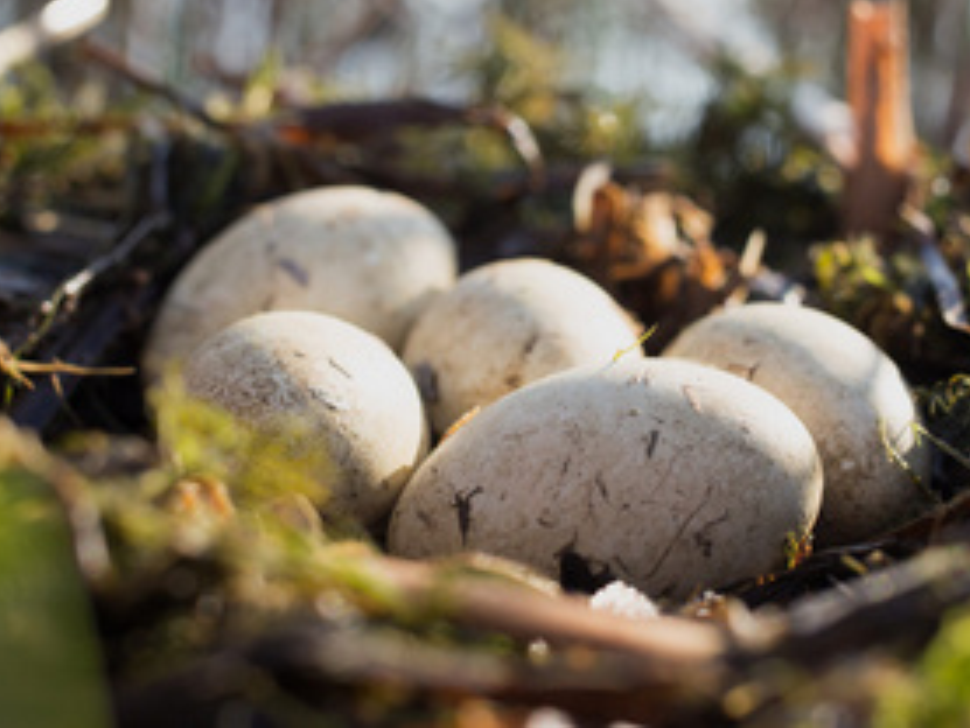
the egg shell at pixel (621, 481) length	5.1 centimeters
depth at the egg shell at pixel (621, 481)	26.1 centimeters
